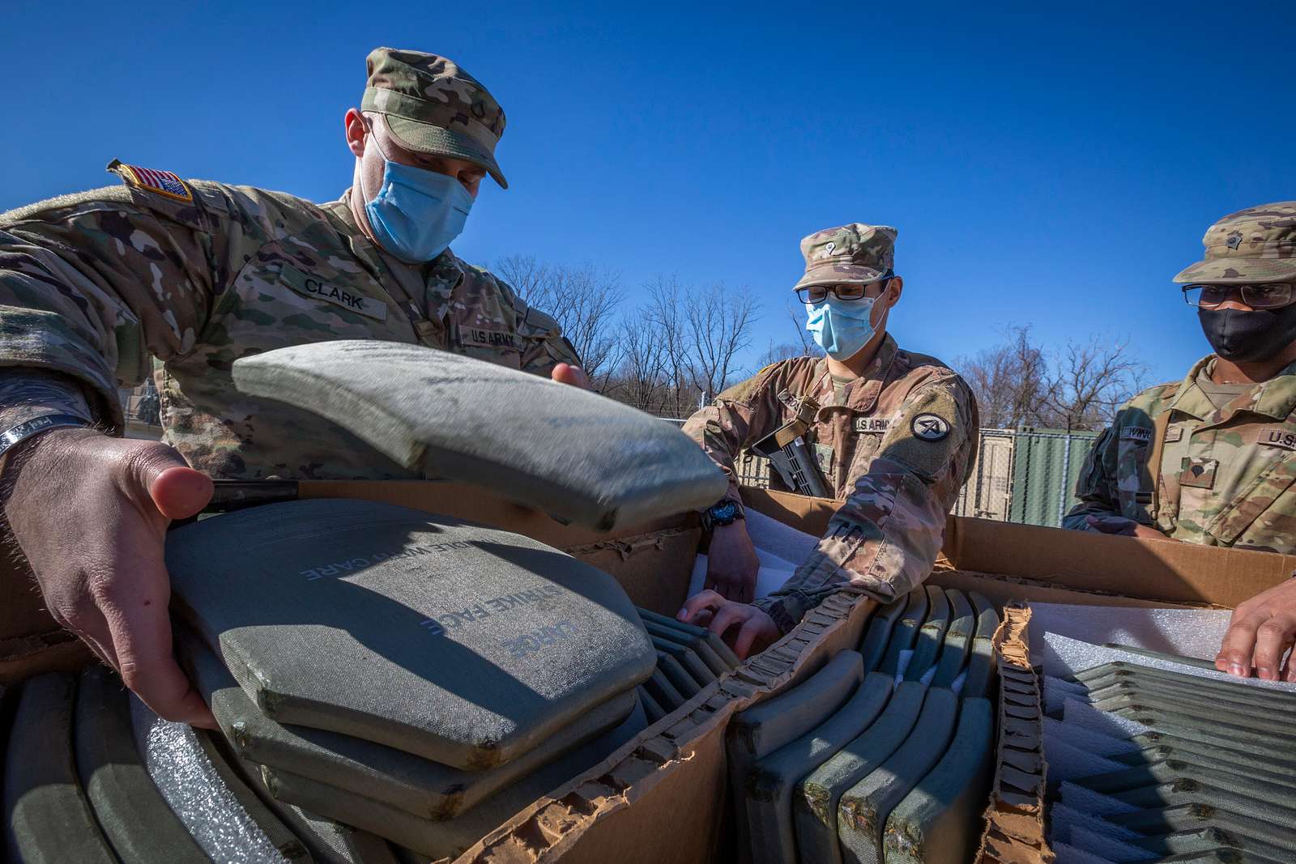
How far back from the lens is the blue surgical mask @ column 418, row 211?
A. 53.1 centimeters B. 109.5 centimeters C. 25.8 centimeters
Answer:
B
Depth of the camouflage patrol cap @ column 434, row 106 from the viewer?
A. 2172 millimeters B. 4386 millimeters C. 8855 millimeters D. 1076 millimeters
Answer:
D
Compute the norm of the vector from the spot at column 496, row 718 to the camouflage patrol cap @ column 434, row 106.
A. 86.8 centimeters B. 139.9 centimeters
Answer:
A
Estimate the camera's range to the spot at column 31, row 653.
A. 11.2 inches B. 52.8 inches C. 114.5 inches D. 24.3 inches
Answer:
D
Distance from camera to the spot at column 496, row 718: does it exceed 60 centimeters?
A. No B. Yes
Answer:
A
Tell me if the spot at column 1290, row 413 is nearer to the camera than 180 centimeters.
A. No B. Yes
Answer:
B
